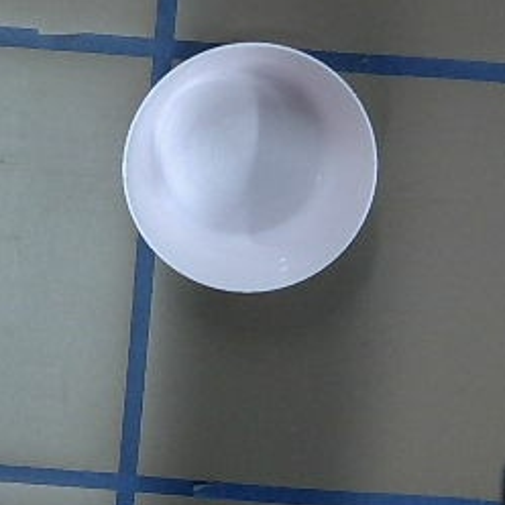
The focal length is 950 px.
Am I right that the pale pink bowl seen at (251,167) is wider than 6 inches? No
What's the z-distance of the pale pink bowl seen at (251,167) from the camera? 18.9 inches
